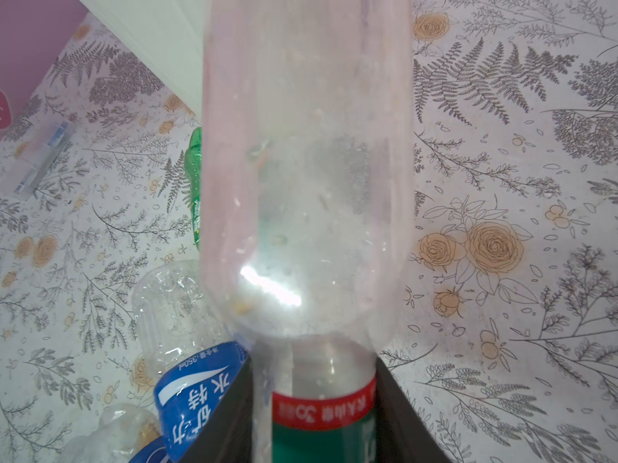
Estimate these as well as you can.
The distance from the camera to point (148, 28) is 17 centimeters.
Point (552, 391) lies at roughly 17 centimeters from the camera.
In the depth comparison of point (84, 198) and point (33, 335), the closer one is point (33, 335).
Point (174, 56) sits 19 centimeters from the camera.
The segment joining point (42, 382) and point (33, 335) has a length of 5 centimeters.
